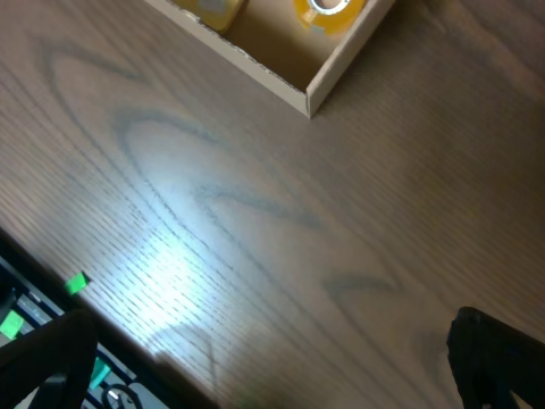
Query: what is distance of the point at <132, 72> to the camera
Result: Depth: 316 mm.
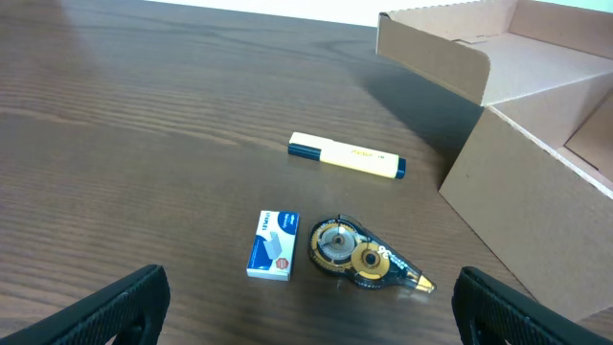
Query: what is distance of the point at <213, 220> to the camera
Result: Depth: 259 mm.
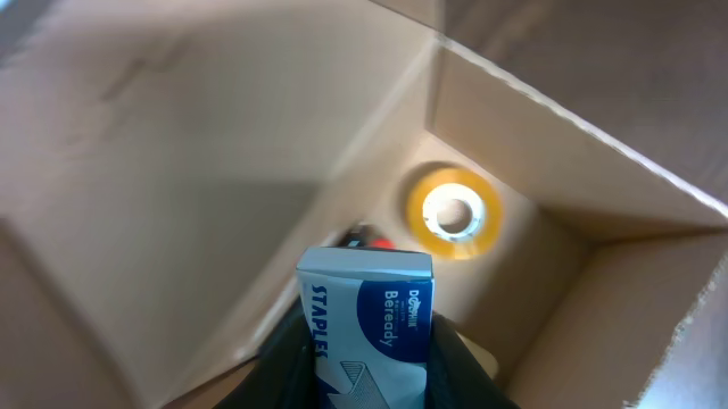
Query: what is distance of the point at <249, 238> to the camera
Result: Depth: 151 mm.
